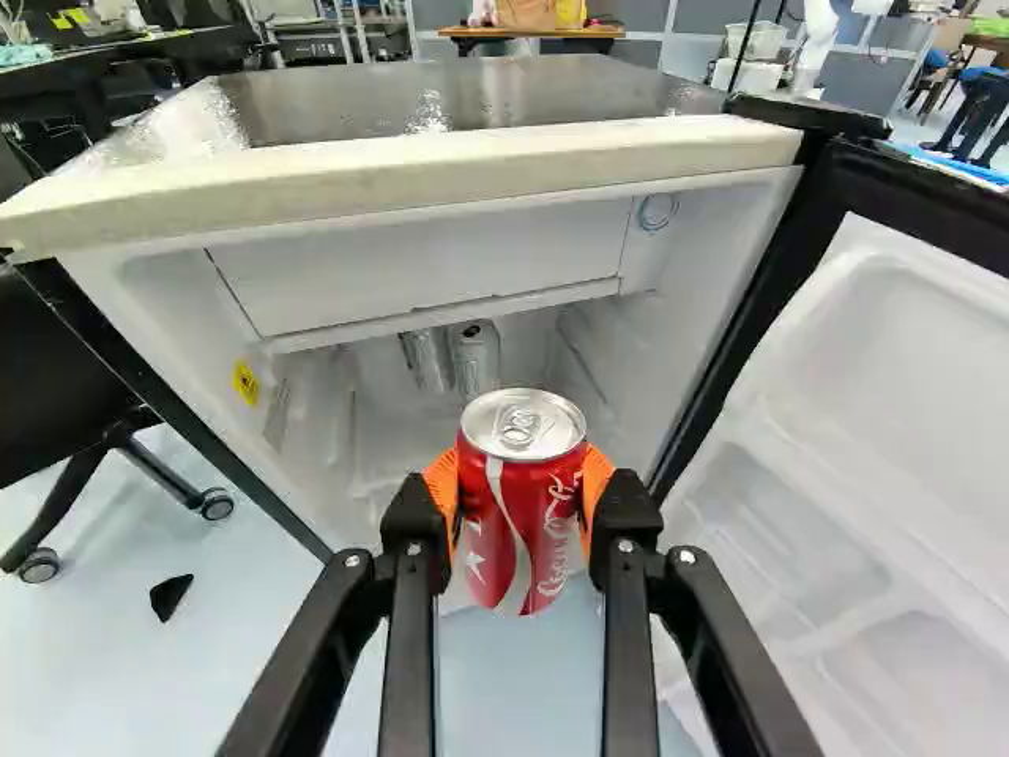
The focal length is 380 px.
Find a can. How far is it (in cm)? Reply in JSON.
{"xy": [524, 514], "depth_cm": 15.4}
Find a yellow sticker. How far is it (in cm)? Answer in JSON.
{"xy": [248, 382], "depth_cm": 28.3}
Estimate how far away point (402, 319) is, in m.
0.293
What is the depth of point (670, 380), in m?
0.391
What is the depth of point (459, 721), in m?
0.646
